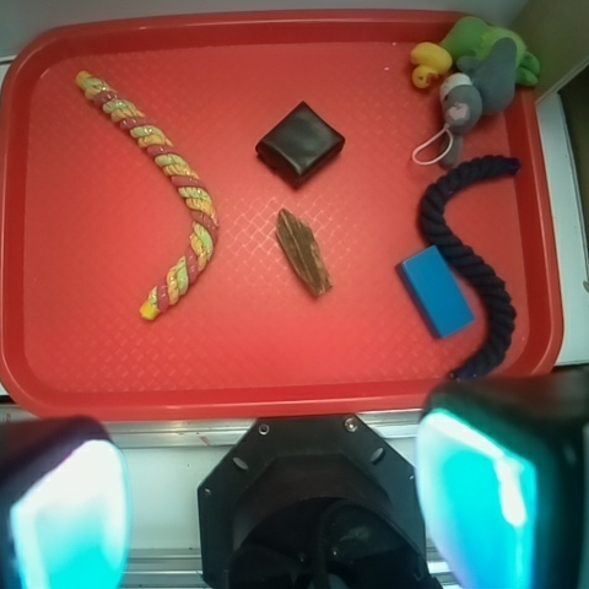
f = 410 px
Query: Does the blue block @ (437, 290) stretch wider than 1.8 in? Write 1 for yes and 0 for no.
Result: 0
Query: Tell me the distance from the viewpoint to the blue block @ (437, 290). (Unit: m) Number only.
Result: 0.285
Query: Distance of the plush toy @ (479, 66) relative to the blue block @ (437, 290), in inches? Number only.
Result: 6.5
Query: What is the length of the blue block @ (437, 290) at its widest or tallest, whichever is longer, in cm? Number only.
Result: 6.3
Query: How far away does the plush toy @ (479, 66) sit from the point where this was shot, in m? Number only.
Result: 0.280
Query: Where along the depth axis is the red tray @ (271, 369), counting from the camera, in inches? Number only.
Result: 11.3
